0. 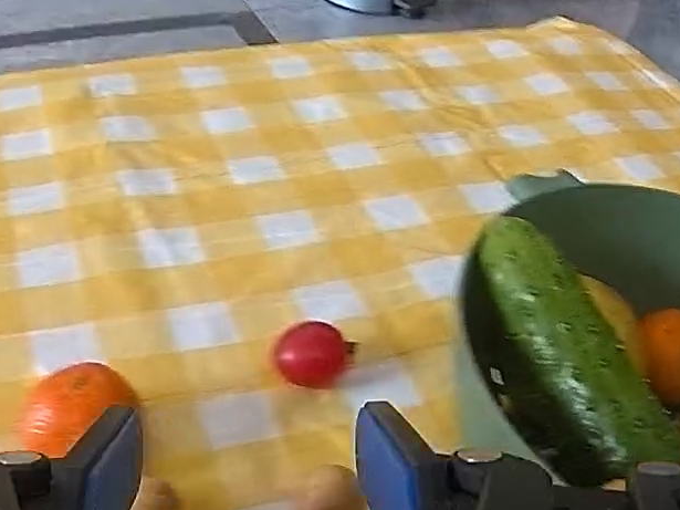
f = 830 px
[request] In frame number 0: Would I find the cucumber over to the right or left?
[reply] Right
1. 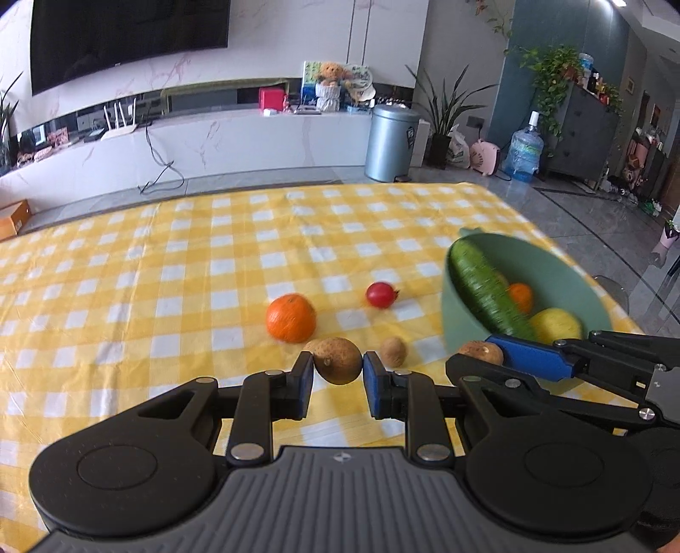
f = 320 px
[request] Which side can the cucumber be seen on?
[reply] Right
